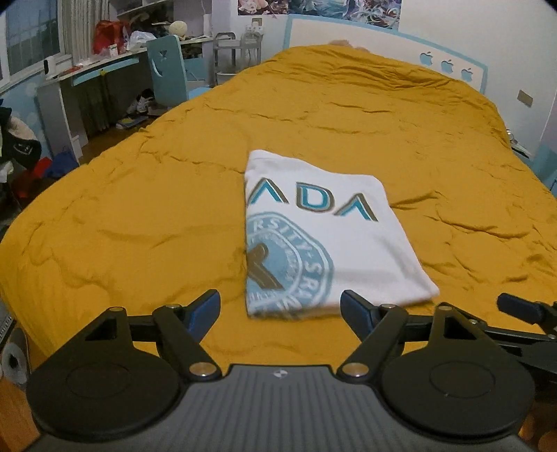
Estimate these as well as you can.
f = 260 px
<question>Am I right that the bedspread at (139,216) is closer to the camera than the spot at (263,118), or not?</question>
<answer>yes</answer>
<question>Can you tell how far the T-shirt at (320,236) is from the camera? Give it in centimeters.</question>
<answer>Approximately 32.6cm.</answer>
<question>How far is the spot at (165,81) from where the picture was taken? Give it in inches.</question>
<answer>The depth is 41.6in.</answer>
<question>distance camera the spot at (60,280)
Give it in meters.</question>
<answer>0.234m.</answer>
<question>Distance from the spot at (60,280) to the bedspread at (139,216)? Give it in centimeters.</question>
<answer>That's roughly 15.3cm.</answer>
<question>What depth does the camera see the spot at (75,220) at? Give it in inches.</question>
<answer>Around 12.1in.</answer>
